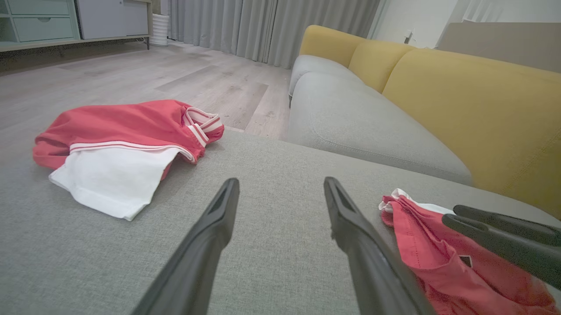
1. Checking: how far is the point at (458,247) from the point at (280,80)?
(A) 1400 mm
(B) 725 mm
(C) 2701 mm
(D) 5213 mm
(C) 2701 mm
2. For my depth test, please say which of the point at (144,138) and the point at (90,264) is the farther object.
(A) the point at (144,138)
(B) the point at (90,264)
(A) the point at (144,138)
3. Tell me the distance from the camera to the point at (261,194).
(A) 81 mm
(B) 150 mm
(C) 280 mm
(C) 280 mm
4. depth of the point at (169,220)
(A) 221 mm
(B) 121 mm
(A) 221 mm
